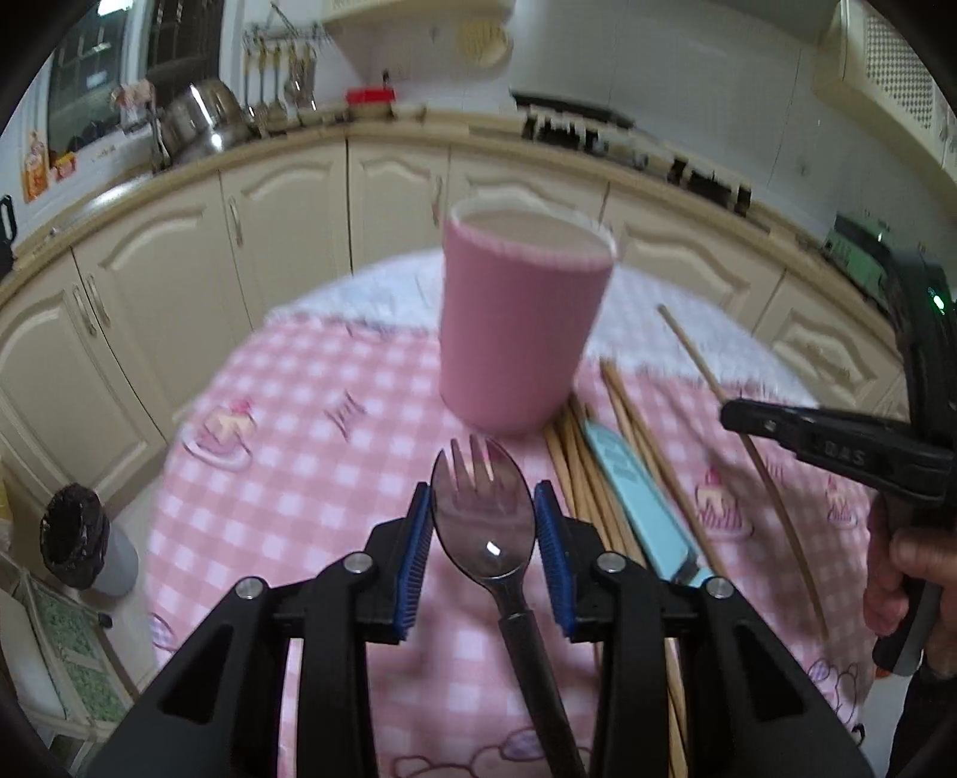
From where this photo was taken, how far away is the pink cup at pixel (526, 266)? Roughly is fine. It's 5 inches away.
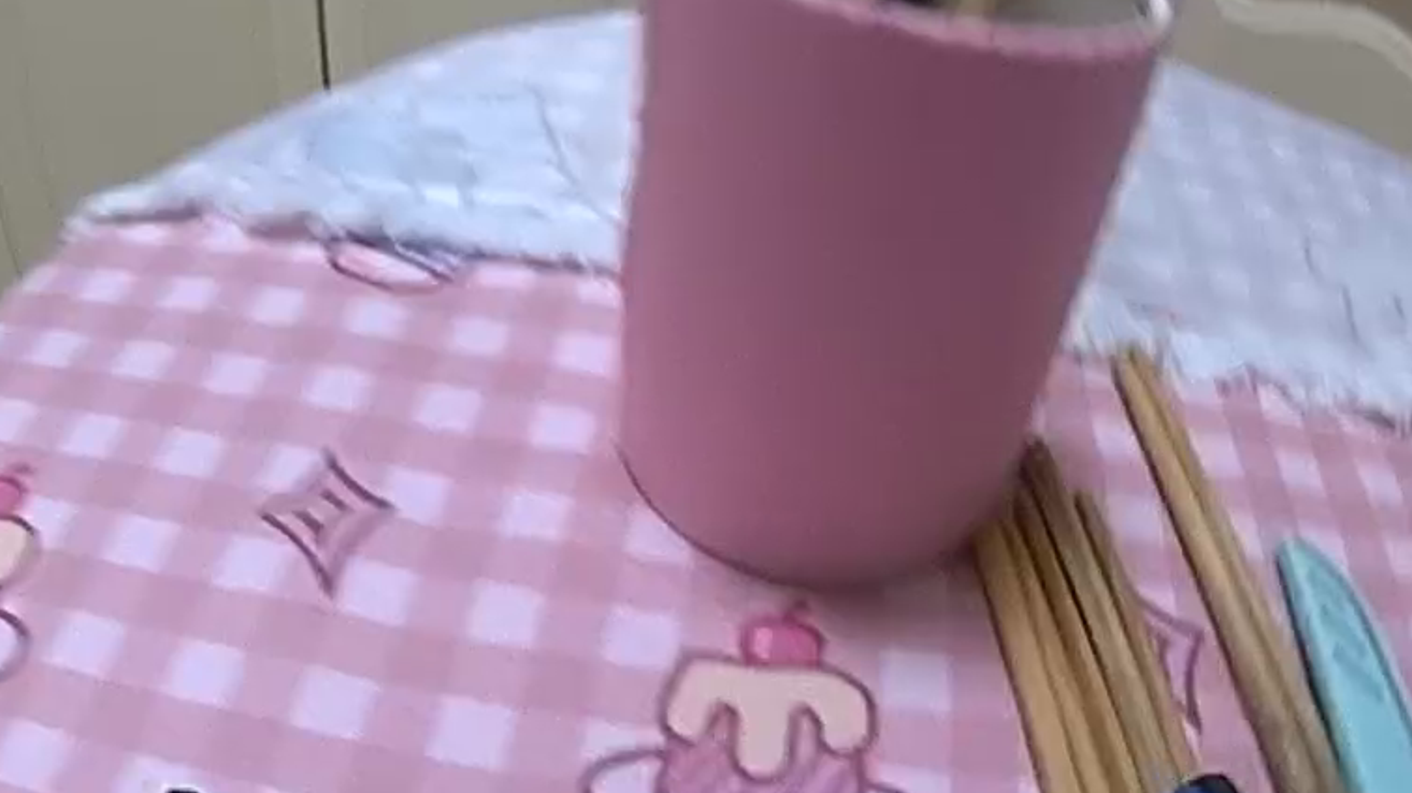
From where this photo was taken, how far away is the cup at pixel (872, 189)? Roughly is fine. It's 6 inches away.
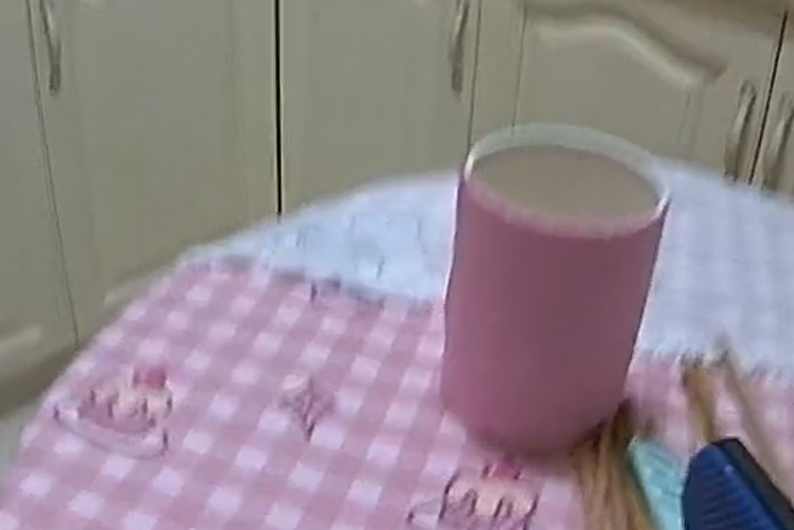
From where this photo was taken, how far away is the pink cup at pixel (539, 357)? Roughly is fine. It's 13 inches away.
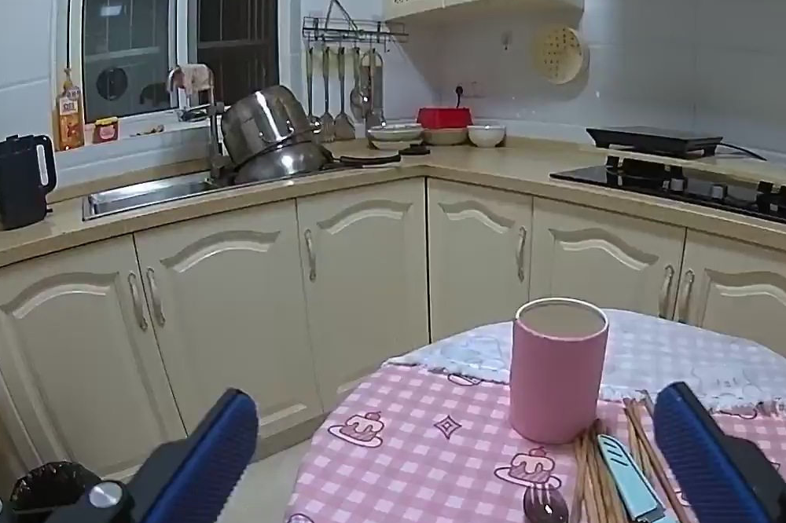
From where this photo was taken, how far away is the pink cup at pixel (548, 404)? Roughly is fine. It's 15 inches away.
